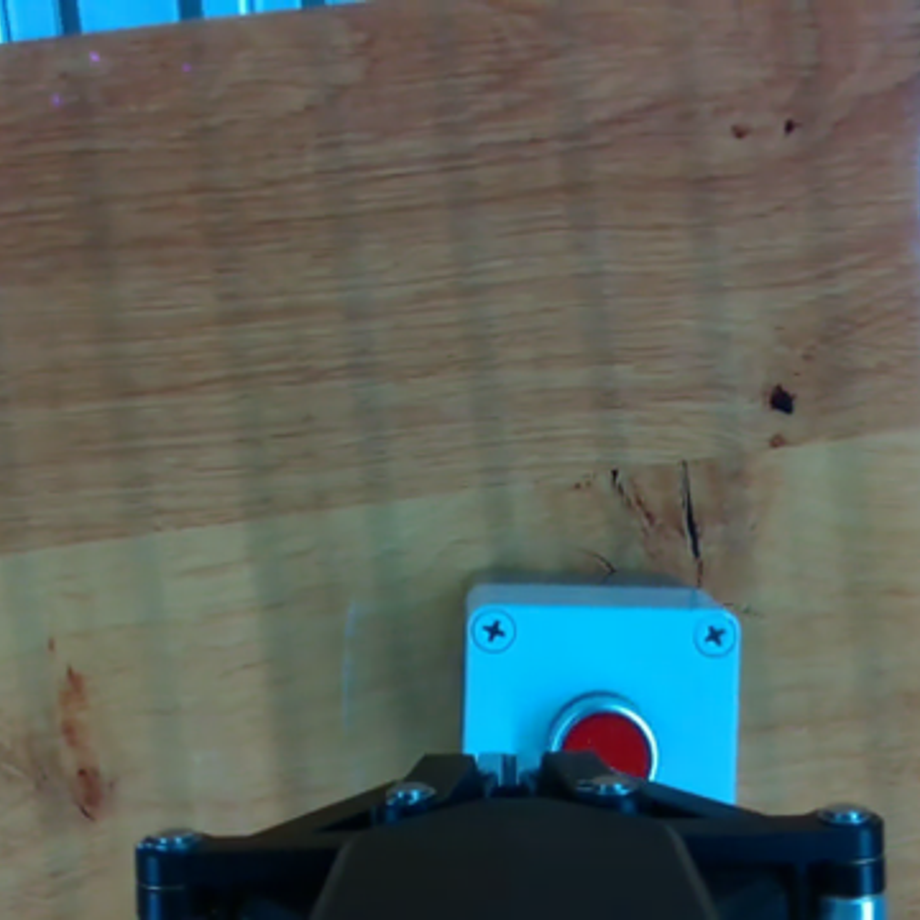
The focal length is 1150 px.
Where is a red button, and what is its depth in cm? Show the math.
Pixel: (601, 732)
Opposite edges: (573, 725), (650, 754)
Size in the image = sqrt((650 - 573)**2 + (754 - 725)**2) = 82 px
Physical size ~ 2.1 cm
Depth = focal length * physical size / size in the image = 1150 * 2.1 / 82 = 29.5 cm
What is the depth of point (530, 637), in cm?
31.1
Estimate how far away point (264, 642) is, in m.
0.391
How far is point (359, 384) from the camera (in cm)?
38.9
